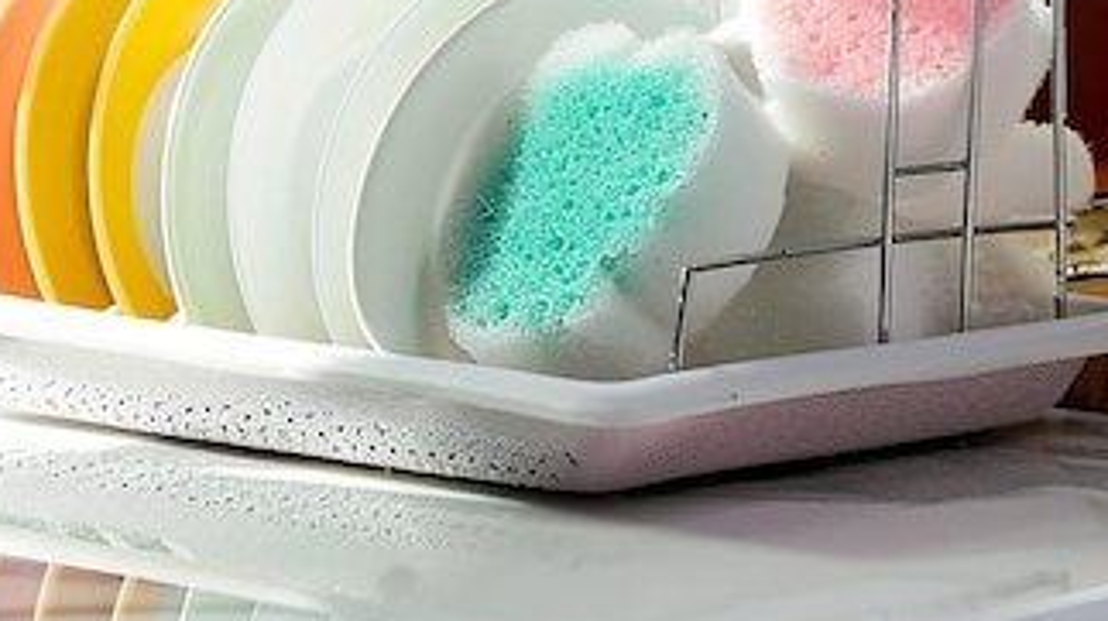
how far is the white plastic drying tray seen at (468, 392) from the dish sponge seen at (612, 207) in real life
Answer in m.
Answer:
I get 0.07 metres.
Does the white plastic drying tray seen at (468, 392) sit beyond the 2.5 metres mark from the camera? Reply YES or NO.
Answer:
NO.
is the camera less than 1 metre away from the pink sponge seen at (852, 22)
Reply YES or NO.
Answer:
NO.
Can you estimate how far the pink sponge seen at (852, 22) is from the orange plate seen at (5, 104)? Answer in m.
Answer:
The distance is about 0.30 metres.
